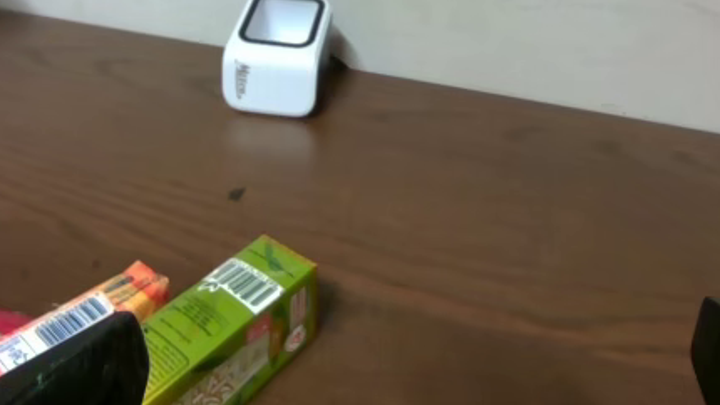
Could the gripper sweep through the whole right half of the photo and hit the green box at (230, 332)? no
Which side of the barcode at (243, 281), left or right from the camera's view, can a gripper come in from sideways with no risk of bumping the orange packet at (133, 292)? right
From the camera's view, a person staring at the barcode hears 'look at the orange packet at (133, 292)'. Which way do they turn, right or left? left
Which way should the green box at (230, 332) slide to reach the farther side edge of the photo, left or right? right
